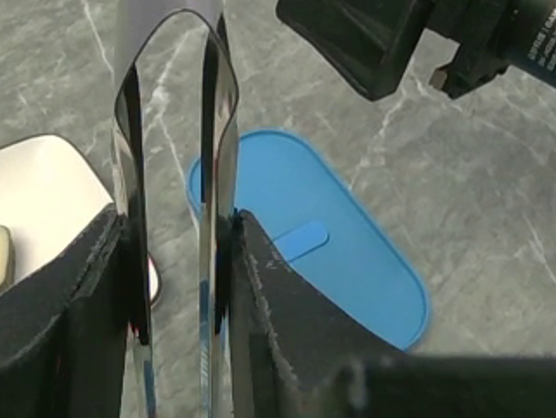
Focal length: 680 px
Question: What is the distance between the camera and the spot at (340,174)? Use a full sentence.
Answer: The spot at (340,174) lies at roughly 50.8 centimeters from the camera.

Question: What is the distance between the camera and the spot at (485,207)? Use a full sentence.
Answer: The spot at (485,207) lies at roughly 51.0 centimeters from the camera.

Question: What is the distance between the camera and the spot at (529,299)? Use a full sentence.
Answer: The spot at (529,299) lies at roughly 47.1 centimeters from the camera.

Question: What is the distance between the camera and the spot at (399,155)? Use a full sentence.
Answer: The spot at (399,155) lies at roughly 52.7 centimeters from the camera.

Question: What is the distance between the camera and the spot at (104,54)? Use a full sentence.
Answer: The spot at (104,54) lies at roughly 54.5 centimeters from the camera.

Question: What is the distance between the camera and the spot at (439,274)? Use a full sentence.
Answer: The spot at (439,274) lies at roughly 47.1 centimeters from the camera.

